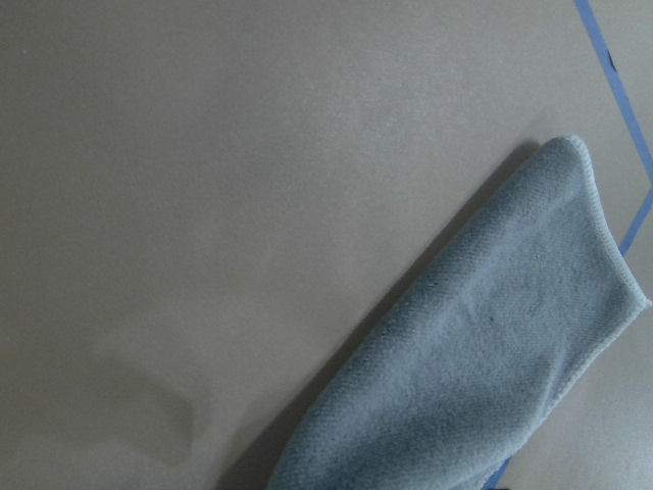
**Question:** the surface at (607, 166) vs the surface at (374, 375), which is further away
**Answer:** the surface at (607, 166)

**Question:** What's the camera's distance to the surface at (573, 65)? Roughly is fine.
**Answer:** 25 centimetres

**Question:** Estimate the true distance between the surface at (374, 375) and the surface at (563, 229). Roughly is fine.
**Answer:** 14 centimetres

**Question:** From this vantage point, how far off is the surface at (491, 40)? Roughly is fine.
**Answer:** 22 centimetres

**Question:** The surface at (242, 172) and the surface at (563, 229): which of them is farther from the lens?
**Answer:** the surface at (563, 229)

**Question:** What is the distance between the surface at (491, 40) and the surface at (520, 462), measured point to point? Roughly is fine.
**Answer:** 23 centimetres

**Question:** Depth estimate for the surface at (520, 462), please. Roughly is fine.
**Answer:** 27 centimetres

